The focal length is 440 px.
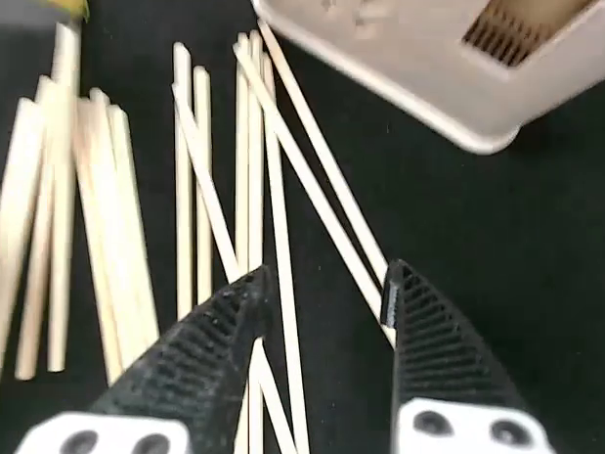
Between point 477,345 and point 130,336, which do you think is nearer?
point 477,345

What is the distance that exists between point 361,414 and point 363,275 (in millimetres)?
59

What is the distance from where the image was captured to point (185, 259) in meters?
0.195

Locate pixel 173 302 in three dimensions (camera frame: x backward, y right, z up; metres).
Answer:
(-0.193, -0.056, -0.033)

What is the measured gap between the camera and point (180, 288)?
19.3 cm

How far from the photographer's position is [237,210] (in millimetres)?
196

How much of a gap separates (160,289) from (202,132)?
72mm

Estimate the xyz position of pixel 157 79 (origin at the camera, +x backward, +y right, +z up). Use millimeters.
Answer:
(-205, -67, 68)

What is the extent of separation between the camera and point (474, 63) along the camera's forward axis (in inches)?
6.56

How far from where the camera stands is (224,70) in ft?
0.681

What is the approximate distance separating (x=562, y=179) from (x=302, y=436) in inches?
6.54

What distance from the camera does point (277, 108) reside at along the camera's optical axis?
20.8cm

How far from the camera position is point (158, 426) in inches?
2.96

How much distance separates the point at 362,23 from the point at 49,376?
19.4 cm

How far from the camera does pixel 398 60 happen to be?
188 mm

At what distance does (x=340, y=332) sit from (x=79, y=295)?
114 mm

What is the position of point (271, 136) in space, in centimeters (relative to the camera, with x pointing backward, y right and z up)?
(-20.3, -1.4, 4.2)

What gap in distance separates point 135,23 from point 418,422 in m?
0.209

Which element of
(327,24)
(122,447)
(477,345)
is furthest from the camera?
(327,24)

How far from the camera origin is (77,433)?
0.074m

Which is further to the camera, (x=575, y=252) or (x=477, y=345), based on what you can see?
(x=575, y=252)

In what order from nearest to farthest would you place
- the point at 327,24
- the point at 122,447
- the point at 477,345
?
the point at 122,447
the point at 477,345
the point at 327,24

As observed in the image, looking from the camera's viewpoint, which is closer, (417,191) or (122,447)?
(122,447)
